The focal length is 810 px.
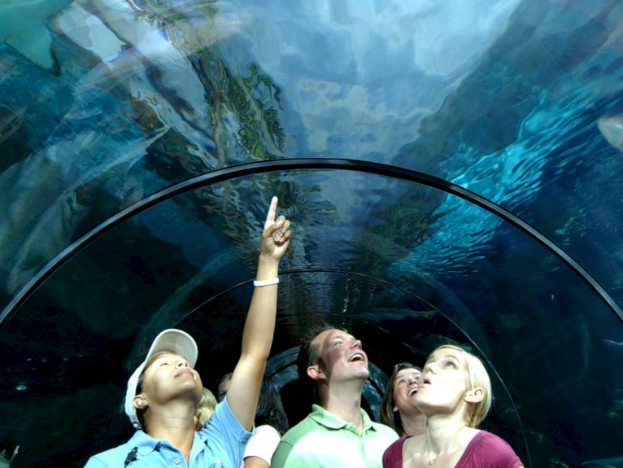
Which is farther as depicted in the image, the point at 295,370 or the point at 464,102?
the point at 295,370

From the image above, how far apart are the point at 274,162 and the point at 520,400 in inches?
181

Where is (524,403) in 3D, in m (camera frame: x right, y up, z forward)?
(2.39, -1.90, 9.03)

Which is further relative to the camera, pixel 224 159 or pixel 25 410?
pixel 25 410

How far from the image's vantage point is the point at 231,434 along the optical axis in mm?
3363

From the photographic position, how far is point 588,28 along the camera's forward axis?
4.97 meters

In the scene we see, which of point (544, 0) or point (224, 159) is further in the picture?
point (224, 159)

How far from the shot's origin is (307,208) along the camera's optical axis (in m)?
7.94

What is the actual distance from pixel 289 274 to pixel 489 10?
550 centimetres

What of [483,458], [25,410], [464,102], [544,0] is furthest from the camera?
[25,410]

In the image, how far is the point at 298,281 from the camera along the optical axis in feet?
33.6

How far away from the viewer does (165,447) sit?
316 cm

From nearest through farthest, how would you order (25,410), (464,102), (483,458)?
(483,458), (464,102), (25,410)

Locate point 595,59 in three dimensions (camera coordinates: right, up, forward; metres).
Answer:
(1.84, 1.13, 5.17)

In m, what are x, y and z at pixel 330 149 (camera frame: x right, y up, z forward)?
(0.16, 0.68, 6.53)

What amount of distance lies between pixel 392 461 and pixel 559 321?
4.85 m

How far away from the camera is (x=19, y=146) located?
5518mm

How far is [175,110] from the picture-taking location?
5.92 meters

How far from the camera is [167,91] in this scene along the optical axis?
571cm

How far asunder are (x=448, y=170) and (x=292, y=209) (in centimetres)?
190

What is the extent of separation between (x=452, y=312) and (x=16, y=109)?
5.79 m

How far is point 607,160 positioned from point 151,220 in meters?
3.99

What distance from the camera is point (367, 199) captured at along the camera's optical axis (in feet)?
24.9
